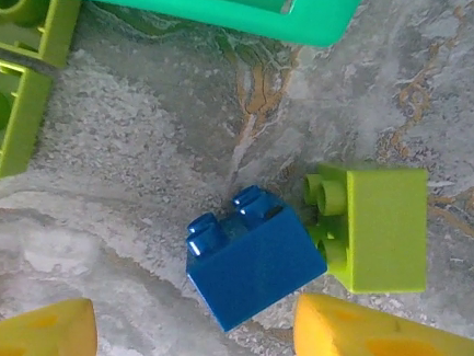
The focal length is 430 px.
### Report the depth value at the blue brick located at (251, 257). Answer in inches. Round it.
4 in

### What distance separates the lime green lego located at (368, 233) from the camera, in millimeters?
107 mm

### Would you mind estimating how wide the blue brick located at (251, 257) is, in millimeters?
31 mm

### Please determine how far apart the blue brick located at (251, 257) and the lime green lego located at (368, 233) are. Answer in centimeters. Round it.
3 cm

